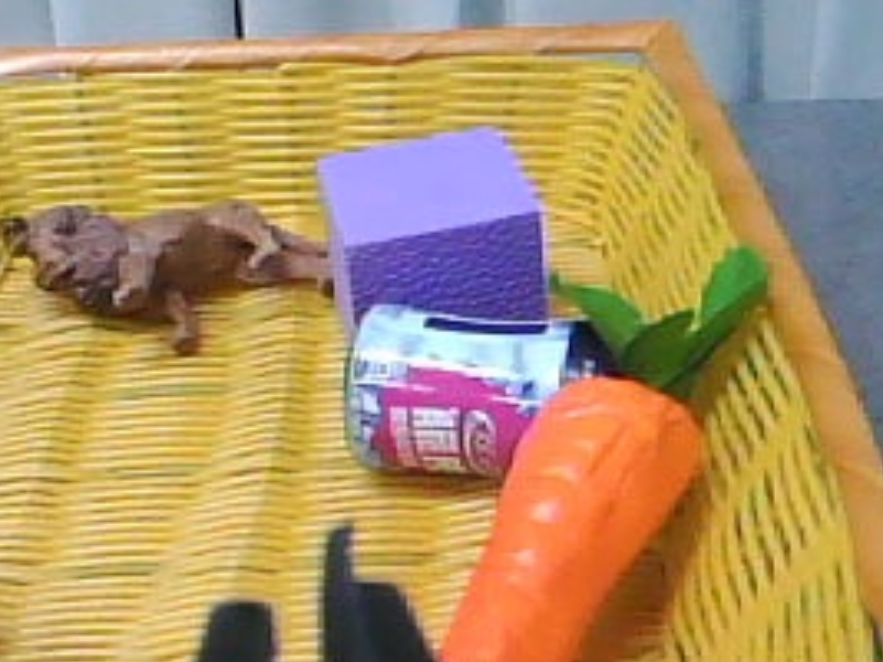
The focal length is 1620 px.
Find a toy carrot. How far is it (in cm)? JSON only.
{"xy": [610, 451], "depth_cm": 38.1}
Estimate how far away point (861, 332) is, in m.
0.546
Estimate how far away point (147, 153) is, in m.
0.611
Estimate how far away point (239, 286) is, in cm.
56.7
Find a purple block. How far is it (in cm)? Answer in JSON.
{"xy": [434, 220], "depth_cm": 47.7}
